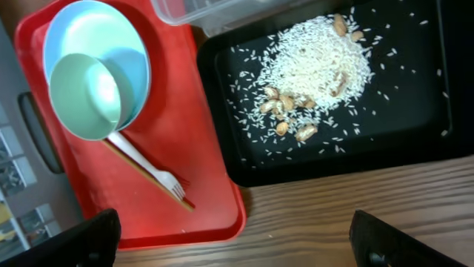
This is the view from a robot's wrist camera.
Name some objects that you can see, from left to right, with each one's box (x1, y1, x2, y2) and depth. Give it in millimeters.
1. red plastic tray: [15, 0, 246, 250]; 357 mm
2. light blue bowl: [43, 1, 151, 130]; 343 mm
3. green cup: [49, 53, 134, 140]; 378 mm
4. wooden chopstick: [102, 140, 194, 211]; 382 mm
5. white plastic fork: [107, 131, 185, 201]; 373 mm
6. black baking tray: [197, 0, 474, 187]; 270 mm
7. white rice pile: [257, 16, 374, 112]; 279 mm

